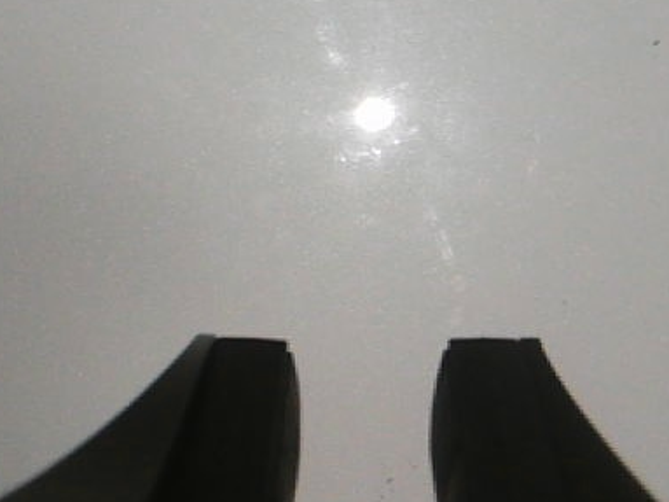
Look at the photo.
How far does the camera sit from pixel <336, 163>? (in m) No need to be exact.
0.43
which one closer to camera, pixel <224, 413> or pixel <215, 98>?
pixel <224, 413>
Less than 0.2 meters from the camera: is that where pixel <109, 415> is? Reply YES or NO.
NO
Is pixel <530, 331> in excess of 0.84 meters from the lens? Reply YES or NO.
NO
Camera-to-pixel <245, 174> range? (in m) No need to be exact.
0.44
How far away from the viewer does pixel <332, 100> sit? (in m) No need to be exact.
0.44
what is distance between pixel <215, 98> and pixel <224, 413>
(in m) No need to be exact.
0.37
